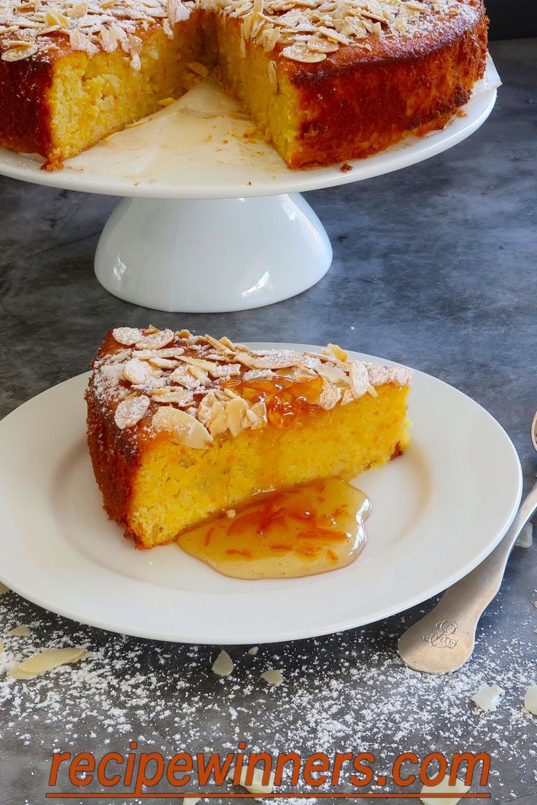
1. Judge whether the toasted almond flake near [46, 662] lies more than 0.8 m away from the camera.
no
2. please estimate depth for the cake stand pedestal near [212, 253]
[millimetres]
657 mm
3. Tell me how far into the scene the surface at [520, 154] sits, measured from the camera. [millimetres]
824 mm
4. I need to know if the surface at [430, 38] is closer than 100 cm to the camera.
yes
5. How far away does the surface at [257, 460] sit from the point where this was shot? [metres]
0.504 m
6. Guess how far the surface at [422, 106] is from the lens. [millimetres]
603 mm
